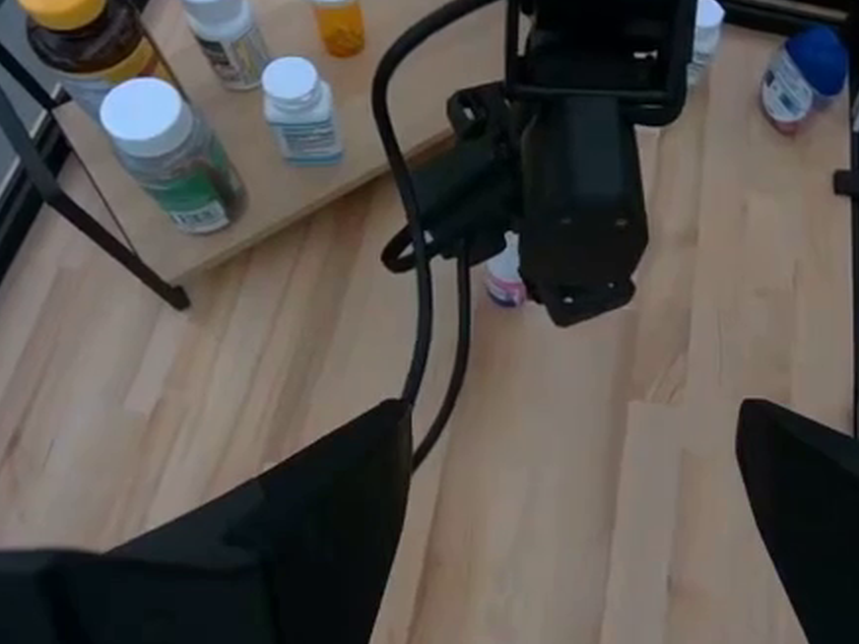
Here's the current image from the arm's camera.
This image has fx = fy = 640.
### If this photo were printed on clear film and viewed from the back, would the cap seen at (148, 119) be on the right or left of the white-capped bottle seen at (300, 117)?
right

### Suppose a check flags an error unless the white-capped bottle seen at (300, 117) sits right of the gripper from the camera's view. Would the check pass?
no

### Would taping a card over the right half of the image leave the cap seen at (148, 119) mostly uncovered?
yes

